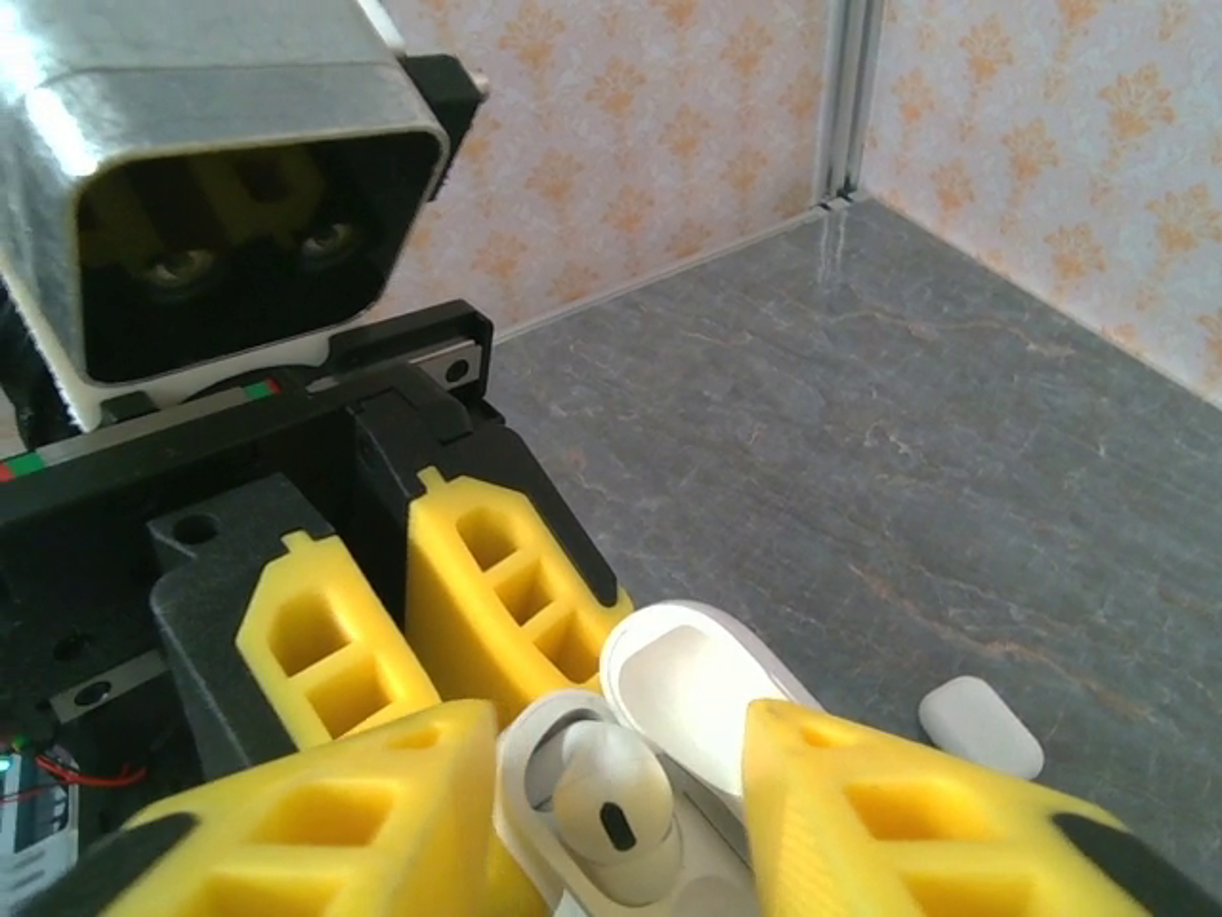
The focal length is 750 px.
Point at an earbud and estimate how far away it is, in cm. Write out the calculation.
Location: (613, 797)
Endpoints: (556, 821), (675, 803)
Apparent span = √((675 - 556)² + (821 - 803)²) = 120 px
True span ≈ 1.5 cm
Distance = focal length · true span / apparent span = 750 · 1.5 / 120 = 9.4 cm
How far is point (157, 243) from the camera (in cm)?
7.7
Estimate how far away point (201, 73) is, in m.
0.072
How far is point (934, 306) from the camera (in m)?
0.662
